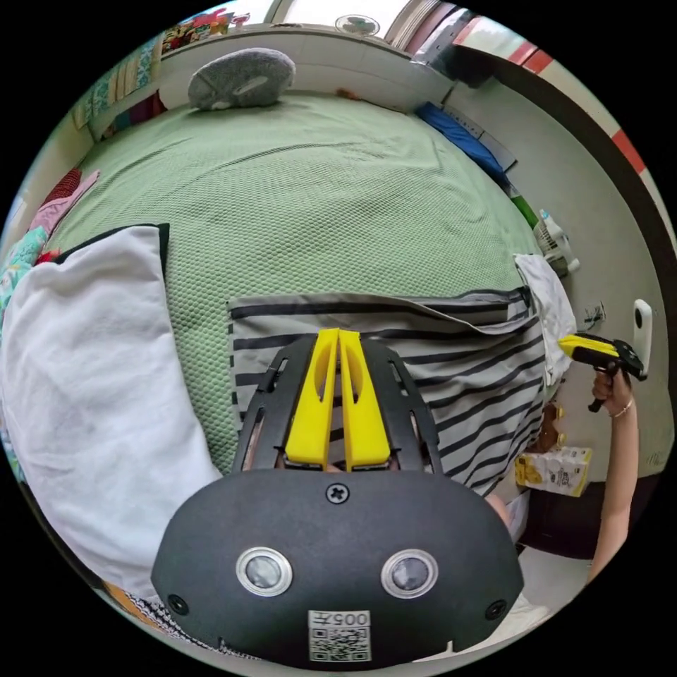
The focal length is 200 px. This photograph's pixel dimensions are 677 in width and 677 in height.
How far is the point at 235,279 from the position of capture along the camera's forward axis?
0.746ft

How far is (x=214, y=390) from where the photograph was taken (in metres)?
0.199

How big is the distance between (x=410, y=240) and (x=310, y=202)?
0.192 meters

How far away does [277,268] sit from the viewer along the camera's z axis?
0.248 metres

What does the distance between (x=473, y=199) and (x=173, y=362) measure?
2.745 feet

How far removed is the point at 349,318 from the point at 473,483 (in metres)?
0.355

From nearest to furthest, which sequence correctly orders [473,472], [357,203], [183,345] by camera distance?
[183,345]
[473,472]
[357,203]

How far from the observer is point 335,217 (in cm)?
28.9

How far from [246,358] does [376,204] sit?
353mm

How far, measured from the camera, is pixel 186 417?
0.132m

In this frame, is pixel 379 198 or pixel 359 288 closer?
pixel 359 288

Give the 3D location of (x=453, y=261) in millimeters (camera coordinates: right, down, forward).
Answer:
(224, -163, 336)

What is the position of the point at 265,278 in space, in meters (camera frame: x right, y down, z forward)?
(-0.099, -0.086, 0.240)

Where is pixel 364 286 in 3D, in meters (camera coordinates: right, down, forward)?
(0.034, -0.083, 0.278)

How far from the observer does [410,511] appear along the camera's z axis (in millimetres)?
42

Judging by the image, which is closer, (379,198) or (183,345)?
(183,345)

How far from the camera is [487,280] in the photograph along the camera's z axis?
0.356 m

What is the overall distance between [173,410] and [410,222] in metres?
0.462

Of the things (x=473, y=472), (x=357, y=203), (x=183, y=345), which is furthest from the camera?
(x=357, y=203)

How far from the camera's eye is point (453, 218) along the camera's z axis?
1.257 ft

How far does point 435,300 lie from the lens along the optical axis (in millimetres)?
265

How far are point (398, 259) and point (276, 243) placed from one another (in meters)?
0.195
